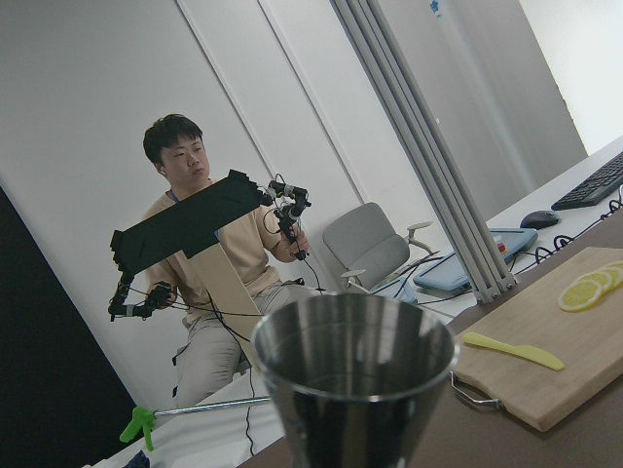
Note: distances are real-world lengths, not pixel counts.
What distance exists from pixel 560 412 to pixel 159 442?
108.3 cm

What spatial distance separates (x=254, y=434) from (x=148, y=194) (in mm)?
1742

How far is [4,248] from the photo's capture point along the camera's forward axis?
2179 millimetres

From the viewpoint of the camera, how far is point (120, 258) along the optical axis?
122.1 cm

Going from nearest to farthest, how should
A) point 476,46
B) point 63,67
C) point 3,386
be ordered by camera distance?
1. point 3,386
2. point 63,67
3. point 476,46

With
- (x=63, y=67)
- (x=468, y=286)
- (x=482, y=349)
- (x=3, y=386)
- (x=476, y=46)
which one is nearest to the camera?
(x=482, y=349)

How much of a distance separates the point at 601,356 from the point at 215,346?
4.225 ft

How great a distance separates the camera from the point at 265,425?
1.003m

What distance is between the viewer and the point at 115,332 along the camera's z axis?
7.747 ft

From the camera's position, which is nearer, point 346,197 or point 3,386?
point 3,386

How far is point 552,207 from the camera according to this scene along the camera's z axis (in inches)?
52.95

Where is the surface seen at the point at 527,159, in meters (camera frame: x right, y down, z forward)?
(1.242, -0.445, 2.614)

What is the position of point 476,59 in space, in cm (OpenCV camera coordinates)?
(93.3, -100.1, 256.7)

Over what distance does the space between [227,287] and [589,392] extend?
38.25 inches

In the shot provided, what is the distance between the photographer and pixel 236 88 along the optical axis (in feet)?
8.355

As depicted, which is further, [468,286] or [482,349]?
[468,286]

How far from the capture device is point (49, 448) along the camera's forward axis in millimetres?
2190

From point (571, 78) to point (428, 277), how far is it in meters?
1.674

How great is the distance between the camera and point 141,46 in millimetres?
2402

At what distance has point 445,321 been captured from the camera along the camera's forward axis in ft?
3.377

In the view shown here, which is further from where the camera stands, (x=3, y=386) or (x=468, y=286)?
(x=3, y=386)

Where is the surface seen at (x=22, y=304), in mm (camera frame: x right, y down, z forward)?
(-1405, 331, 2193)

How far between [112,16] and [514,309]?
2.495 metres
